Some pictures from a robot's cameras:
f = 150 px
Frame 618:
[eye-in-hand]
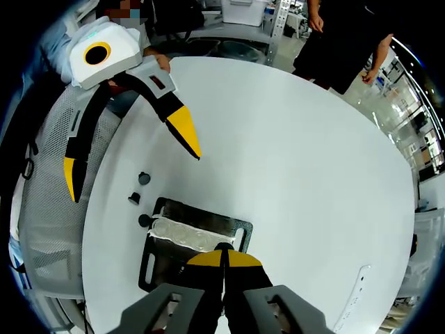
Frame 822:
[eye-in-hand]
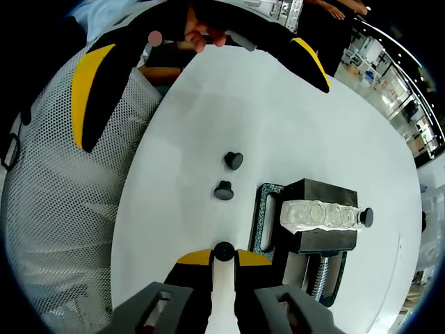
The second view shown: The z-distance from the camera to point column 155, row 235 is 0.13 metres.
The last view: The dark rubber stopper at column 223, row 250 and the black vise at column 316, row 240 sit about 0.08 metres from each other.
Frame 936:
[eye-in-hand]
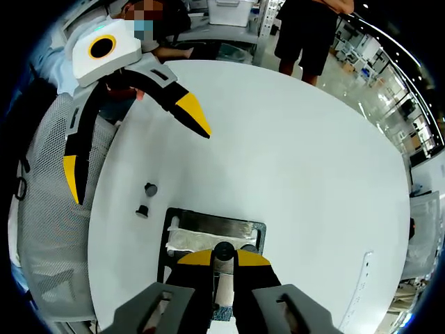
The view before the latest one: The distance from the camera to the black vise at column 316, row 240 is 0.10 metres.
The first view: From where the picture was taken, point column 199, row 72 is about 0.28 metres away.
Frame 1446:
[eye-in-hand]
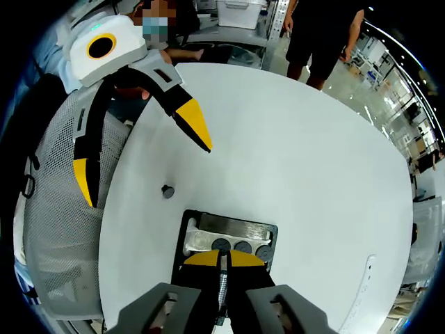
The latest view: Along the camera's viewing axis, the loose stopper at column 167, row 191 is 0.20 metres out.
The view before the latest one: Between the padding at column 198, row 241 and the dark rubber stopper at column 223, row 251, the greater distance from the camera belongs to the padding.
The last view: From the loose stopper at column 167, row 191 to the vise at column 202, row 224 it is 0.08 metres.
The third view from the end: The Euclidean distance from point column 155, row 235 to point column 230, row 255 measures 0.08 metres.
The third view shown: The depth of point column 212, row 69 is 0.29 metres.
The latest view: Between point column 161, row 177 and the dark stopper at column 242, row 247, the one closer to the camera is the dark stopper at column 242, row 247.
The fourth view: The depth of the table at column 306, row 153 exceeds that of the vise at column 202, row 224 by 0.09 metres.
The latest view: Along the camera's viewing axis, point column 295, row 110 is 0.28 metres out.
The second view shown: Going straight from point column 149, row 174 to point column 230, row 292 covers 0.16 metres.
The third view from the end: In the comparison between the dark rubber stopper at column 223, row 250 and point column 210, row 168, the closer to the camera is the dark rubber stopper at column 223, row 250.
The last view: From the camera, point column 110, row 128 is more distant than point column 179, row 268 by 0.03 metres.
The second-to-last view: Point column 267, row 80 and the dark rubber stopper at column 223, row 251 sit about 0.37 metres from each other.
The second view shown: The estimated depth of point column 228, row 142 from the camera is 0.17 metres.
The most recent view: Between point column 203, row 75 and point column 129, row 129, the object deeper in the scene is point column 203, row 75.
